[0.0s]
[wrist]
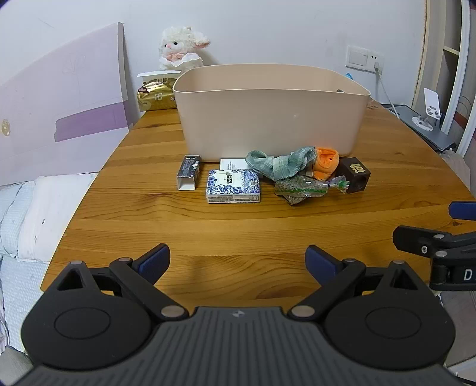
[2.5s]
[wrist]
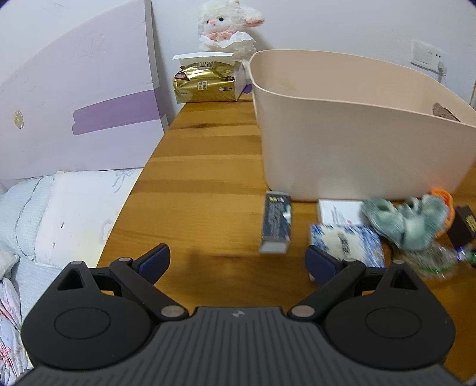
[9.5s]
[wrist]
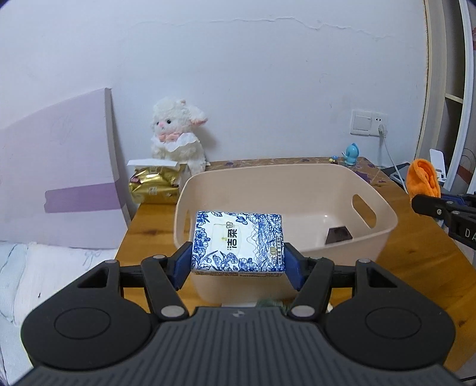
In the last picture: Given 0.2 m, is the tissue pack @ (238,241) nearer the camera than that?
yes
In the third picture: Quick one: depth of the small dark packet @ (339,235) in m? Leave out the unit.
0.339
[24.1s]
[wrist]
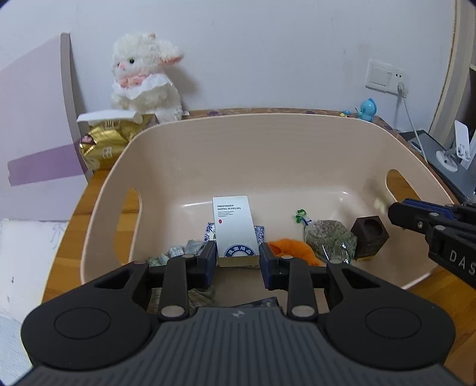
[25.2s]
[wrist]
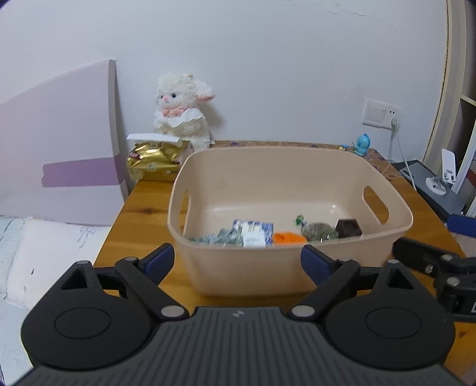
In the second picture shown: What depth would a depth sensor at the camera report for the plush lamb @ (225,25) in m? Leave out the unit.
0.407
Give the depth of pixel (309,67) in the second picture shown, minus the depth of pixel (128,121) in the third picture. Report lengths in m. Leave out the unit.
-0.342
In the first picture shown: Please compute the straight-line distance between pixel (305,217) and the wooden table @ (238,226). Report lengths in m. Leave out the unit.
0.082
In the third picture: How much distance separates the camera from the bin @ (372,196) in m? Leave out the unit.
0.322
